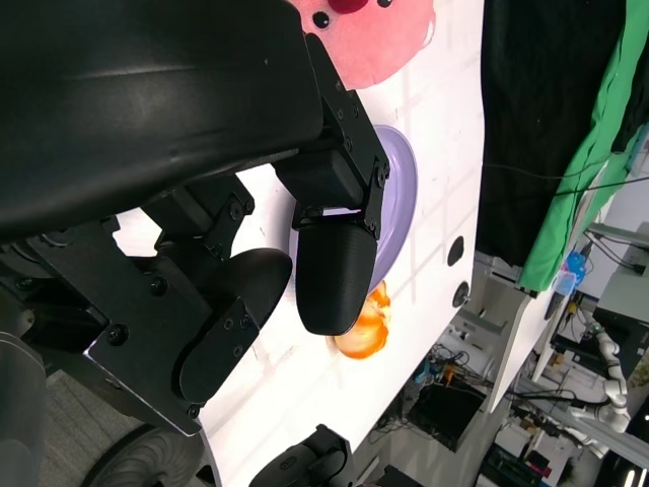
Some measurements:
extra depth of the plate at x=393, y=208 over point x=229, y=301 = 38.8 cm
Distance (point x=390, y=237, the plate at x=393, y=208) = 3.7 cm
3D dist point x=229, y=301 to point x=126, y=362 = 2.8 cm
